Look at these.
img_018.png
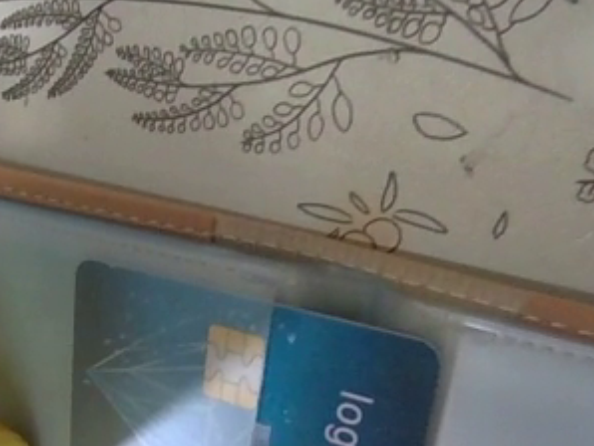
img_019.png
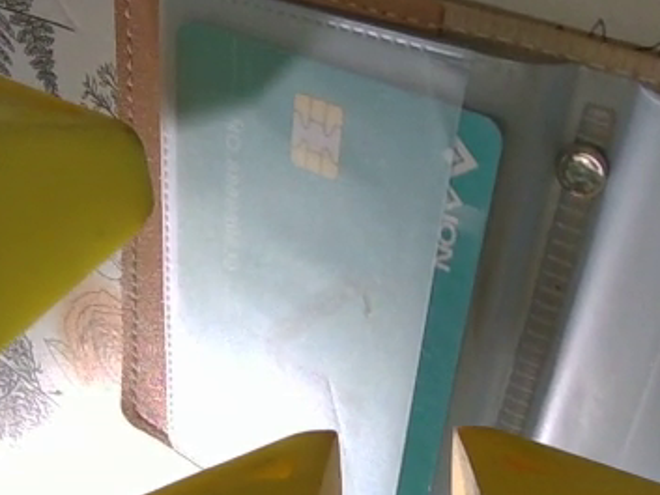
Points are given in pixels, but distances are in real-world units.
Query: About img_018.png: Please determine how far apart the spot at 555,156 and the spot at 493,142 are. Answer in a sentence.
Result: I'd say 7 millimetres.
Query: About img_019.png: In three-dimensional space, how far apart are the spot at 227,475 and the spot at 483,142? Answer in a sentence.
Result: I'd say 47 millimetres.
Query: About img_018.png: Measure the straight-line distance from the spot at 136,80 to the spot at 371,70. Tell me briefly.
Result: About 35 millimetres apart.
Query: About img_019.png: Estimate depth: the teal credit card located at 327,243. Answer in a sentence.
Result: The camera is 107 millimetres from the teal credit card located at 327,243.
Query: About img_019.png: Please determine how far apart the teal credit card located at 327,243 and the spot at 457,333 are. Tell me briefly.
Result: Close to 22 millimetres.
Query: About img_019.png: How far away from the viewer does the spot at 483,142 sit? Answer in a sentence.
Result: It's roughly 87 millimetres from the lens.
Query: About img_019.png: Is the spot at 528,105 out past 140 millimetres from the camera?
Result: No.
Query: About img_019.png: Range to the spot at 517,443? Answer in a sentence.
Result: That's 85 millimetres.
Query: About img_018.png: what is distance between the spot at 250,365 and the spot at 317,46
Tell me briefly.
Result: 44 millimetres or so.
